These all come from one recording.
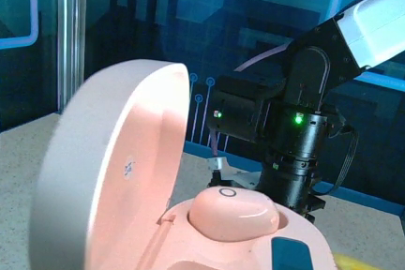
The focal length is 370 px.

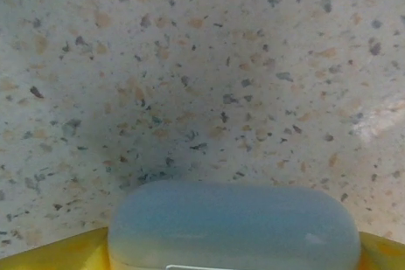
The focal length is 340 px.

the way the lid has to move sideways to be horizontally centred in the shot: left.
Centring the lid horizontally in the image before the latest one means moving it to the right.
